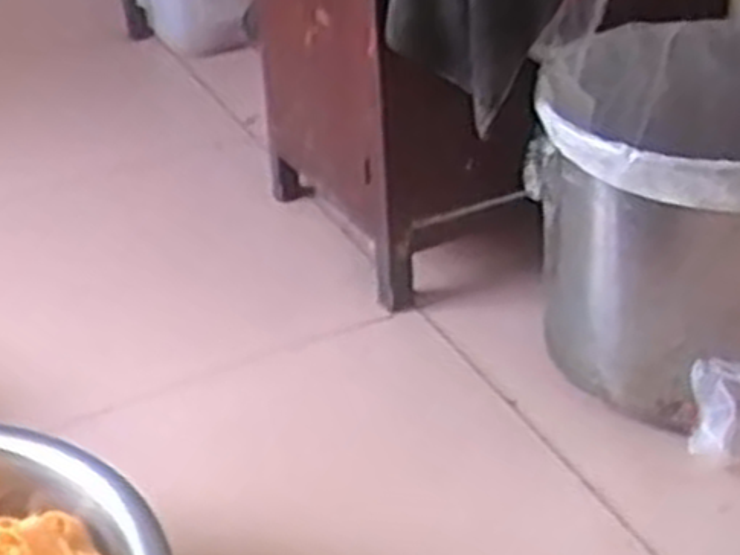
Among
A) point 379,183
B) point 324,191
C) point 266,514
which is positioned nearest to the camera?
point 266,514

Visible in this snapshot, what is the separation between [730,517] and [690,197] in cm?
35.2

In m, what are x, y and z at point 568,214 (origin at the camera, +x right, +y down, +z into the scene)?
(0.222, -0.071, 1.283)

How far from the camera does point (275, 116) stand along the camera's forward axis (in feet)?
5.74

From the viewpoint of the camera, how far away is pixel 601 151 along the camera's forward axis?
3.831ft

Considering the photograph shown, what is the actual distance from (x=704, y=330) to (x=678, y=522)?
0.21 m

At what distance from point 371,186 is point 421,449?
1.167 ft

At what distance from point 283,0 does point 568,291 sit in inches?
22.84

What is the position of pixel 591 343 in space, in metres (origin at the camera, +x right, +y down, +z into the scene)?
(0.257, 0.077, 1.333)

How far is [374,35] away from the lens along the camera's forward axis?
1333 millimetres

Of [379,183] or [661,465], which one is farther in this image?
[379,183]

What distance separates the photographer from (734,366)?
1.24 meters

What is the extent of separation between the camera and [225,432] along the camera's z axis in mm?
1460

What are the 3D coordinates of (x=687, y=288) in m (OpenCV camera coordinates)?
(0.333, 0.012, 1.196)

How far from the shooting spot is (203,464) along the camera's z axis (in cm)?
142.8

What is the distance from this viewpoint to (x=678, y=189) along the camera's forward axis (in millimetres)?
1138

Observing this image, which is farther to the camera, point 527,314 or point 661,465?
point 527,314

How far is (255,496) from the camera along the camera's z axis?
138.1 cm

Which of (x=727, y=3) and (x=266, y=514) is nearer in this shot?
(x=266, y=514)

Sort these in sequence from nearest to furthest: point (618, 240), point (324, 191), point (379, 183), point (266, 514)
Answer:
1. point (618, 240)
2. point (266, 514)
3. point (379, 183)
4. point (324, 191)

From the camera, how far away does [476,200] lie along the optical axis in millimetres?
1450

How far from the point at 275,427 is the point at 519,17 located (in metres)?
0.59

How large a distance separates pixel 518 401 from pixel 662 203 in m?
0.34
